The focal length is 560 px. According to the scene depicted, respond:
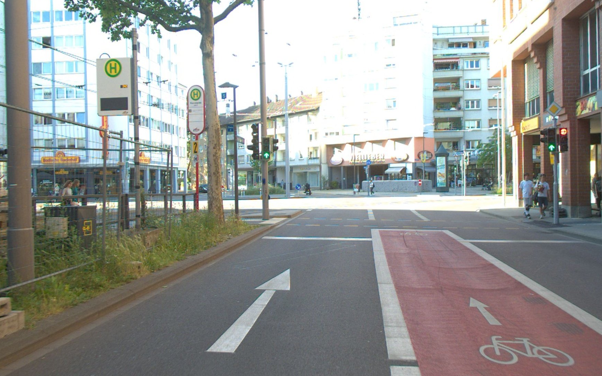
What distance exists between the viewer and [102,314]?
20.8ft

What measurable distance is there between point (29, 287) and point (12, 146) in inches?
60.0

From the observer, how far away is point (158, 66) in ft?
241

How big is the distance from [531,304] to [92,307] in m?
5.34

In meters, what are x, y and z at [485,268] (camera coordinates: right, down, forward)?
(3.33, 1.38, 9.95)

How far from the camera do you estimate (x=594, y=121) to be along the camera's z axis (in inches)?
907

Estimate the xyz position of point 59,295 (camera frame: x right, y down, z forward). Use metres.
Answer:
(-2.72, 1.15, 6.33)

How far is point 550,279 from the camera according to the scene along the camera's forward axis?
28.8ft

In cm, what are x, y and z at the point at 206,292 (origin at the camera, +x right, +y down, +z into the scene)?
(-131, 137, 771)

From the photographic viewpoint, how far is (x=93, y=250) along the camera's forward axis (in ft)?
24.6

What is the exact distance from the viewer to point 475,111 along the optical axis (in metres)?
79.0

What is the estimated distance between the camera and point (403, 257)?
37.3 ft

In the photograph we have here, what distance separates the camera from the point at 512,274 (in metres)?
9.31

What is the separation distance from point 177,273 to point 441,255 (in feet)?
18.2

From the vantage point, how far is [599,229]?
15803 mm

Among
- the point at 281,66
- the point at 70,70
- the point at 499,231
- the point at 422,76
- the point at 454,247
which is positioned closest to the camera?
the point at 454,247

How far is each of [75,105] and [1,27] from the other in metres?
63.2

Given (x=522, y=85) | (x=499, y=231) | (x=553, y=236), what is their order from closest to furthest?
(x=553, y=236) → (x=499, y=231) → (x=522, y=85)

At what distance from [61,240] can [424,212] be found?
22.1m

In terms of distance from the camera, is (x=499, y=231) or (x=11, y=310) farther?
(x=499, y=231)

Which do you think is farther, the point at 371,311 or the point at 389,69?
the point at 389,69

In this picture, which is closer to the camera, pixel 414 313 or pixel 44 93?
pixel 414 313

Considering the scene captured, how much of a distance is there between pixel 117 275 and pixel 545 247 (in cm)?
962
